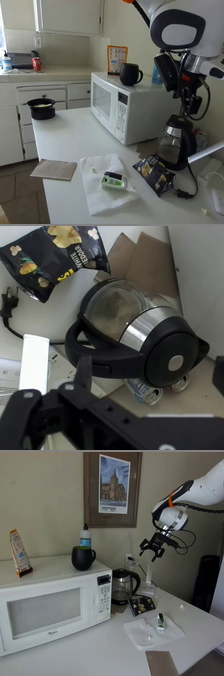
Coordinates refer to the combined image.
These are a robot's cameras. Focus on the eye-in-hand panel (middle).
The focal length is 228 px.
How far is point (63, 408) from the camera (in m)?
0.11
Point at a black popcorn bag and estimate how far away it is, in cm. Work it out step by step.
Pixel: (57, 260)
Opposite edges: (13, 278), (101, 238)
Apparent size = sqrt((101 - 13)^2 + (278 - 238)^2) = 97 px
True size: about 15.6 cm
Depth = focal length * true size / apparent size = 228 * 15.6 / 97 = 36.7 cm
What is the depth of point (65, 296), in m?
0.45
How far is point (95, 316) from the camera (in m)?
0.44
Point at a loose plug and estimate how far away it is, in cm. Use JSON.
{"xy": [9, 302], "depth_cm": 39.6}
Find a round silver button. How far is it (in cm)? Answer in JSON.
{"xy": [175, 363], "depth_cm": 33.4}
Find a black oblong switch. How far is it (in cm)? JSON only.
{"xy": [102, 369], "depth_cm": 31.5}
